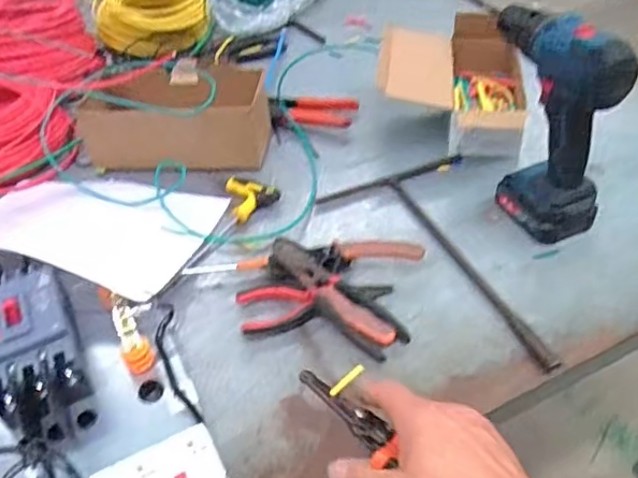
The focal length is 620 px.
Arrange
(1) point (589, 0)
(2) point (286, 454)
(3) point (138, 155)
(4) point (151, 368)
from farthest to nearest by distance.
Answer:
1. (1) point (589, 0)
2. (3) point (138, 155)
3. (4) point (151, 368)
4. (2) point (286, 454)

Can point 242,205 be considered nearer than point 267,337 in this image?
No

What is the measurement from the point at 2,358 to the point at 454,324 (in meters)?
0.394

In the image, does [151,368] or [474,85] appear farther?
[474,85]

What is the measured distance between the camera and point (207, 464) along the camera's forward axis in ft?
1.370

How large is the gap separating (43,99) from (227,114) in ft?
0.898

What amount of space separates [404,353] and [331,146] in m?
0.331

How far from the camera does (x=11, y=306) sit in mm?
519

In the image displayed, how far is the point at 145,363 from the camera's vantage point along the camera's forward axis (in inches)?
21.73

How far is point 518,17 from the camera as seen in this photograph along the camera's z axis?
599mm

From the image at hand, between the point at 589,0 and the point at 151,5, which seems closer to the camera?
the point at 151,5

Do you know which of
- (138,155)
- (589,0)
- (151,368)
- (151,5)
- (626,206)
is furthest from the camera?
(589,0)

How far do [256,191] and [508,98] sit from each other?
357 millimetres

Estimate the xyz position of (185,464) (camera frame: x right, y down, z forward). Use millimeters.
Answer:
(-90, 151, 416)

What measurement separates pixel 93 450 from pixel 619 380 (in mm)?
977

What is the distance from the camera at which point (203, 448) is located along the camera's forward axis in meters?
0.426

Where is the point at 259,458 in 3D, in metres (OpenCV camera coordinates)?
(-0.048, 0.176, 0.500)

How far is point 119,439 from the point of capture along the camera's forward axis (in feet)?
1.685

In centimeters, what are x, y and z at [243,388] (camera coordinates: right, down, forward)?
(-6.7, 13.3, 55.2)

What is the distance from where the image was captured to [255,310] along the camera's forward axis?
1.995 feet

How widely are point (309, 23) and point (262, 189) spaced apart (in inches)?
18.00

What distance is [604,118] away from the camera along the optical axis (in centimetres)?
78.8

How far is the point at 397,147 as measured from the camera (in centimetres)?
81.4
